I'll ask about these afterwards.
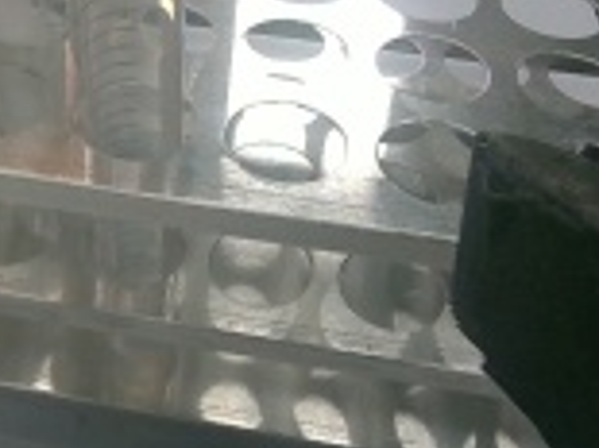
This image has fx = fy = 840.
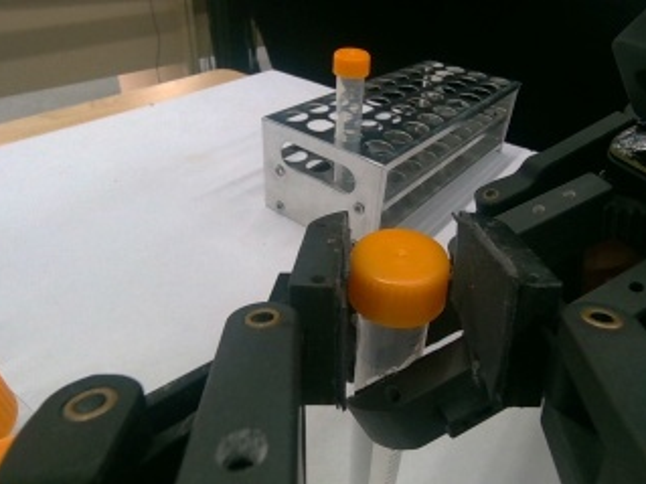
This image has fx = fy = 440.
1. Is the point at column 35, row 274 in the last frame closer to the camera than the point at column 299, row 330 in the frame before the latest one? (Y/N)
N.
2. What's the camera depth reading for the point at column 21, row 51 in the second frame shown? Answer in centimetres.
138.9 cm.
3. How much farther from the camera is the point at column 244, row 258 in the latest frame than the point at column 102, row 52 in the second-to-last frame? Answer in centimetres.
18.6 cm.
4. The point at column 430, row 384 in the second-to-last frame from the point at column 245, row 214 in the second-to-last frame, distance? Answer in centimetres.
4.8 cm.
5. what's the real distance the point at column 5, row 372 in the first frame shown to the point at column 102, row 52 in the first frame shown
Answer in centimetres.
7.1 cm.
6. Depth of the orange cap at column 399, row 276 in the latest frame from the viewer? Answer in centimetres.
8.9 cm.
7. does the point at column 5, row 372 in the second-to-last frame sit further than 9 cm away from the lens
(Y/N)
Y.
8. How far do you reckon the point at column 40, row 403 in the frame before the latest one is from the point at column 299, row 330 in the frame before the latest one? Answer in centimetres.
6.5 cm.
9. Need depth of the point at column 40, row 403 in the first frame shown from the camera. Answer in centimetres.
17.3 cm.
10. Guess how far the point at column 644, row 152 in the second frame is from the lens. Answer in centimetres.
11.6 cm.
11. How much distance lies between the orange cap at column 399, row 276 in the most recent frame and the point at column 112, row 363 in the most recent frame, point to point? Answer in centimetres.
19.5 cm.
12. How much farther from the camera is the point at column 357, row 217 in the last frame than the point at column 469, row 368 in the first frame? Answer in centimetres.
14.7 cm.
